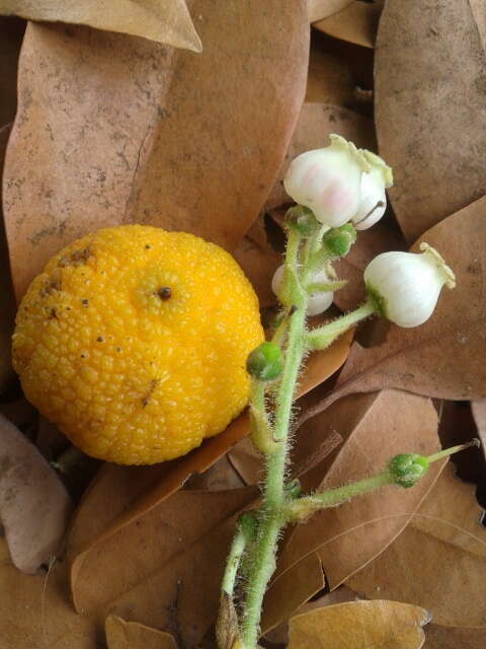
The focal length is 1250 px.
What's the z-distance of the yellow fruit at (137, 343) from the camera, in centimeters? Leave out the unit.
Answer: 9.2
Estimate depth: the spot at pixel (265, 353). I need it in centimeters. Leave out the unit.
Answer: 8.6
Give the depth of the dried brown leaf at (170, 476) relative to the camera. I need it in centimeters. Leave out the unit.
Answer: 10.0
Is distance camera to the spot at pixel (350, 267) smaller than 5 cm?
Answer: No
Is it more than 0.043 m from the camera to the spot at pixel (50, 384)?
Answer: Yes
